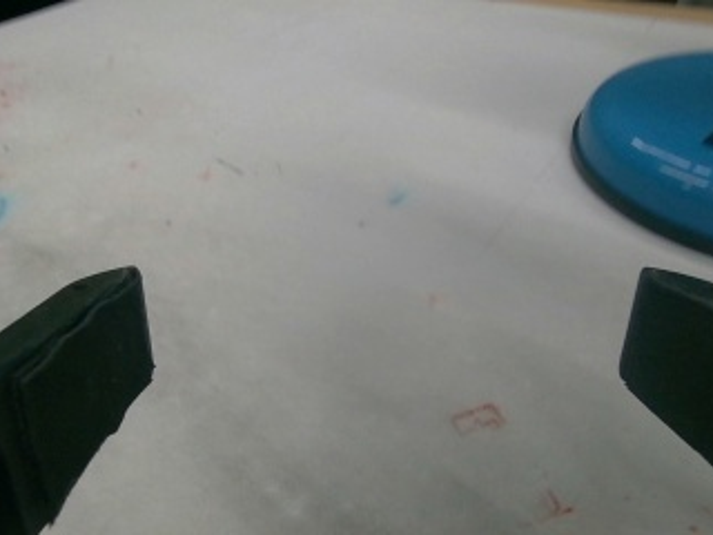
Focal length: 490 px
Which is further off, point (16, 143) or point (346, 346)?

point (16, 143)

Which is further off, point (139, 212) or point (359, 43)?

point (359, 43)

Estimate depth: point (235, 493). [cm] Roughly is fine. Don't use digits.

twelve centimetres

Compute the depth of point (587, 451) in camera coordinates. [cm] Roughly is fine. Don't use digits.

thirteen centimetres

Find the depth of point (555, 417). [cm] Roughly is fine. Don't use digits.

fourteen centimetres

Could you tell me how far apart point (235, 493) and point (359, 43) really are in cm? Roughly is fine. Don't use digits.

thirty-two centimetres

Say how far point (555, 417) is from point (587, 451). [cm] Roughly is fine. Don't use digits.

one centimetre

